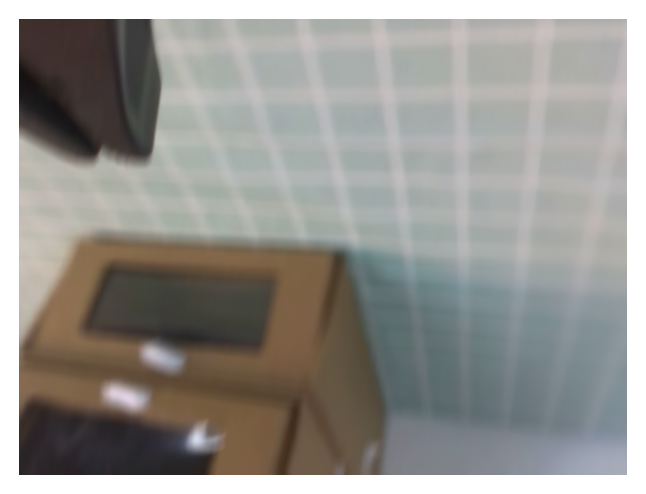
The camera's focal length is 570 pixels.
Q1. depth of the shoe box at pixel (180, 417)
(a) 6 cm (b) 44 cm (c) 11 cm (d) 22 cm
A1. (b) 44 cm

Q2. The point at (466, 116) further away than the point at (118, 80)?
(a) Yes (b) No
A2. (a) Yes

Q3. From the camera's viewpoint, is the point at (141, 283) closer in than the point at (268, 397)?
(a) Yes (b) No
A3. (b) No

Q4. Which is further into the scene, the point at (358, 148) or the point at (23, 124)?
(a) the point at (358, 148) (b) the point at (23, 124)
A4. (a) the point at (358, 148)

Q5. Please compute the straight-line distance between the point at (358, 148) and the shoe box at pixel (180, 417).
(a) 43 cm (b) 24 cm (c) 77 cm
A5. (b) 24 cm

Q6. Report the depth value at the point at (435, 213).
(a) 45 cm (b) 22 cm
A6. (a) 45 cm

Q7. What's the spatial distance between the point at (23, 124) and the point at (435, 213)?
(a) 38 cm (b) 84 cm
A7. (a) 38 cm

